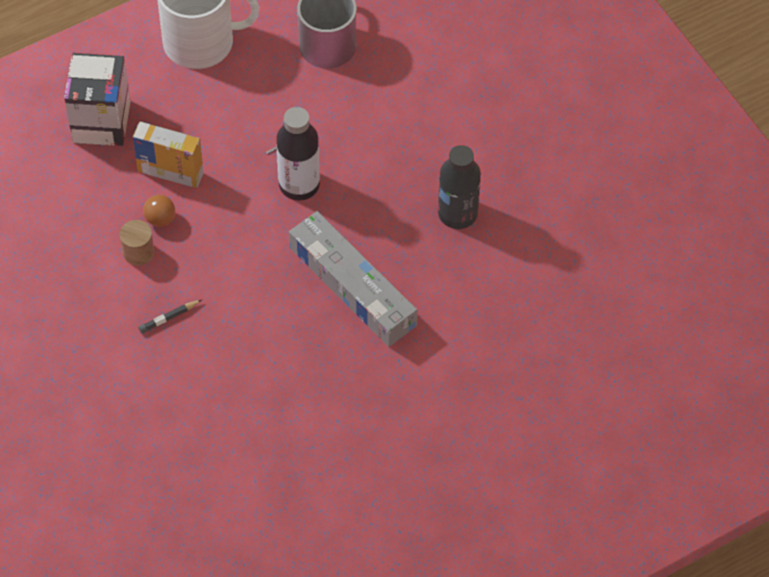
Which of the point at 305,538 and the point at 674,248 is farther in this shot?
the point at 674,248

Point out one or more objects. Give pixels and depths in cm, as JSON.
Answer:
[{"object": "box", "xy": [353, 279], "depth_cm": 290.2}, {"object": "cylinder", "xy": [136, 242], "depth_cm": 292.2}]

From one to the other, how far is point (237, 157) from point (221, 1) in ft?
0.709

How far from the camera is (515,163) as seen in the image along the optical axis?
3038 millimetres

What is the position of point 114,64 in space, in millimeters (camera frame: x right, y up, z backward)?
(-335, 278, -2993)

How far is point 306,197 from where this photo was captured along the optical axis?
3.004m

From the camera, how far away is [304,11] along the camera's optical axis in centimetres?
309.7

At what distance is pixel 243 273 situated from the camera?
2.952m

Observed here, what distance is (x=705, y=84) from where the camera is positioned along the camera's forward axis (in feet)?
10.181

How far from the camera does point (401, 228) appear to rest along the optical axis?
2.987 meters

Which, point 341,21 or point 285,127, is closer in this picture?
point 285,127

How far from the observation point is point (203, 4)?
313.5cm

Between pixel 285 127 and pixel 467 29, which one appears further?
pixel 467 29

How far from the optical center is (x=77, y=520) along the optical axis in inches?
109.41

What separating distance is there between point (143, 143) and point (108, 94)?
0.075 m

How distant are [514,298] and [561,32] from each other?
41.1cm

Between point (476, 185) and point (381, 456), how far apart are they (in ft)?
1.162

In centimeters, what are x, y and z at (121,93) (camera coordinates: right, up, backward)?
(-32.7, 24.2, -300.2)
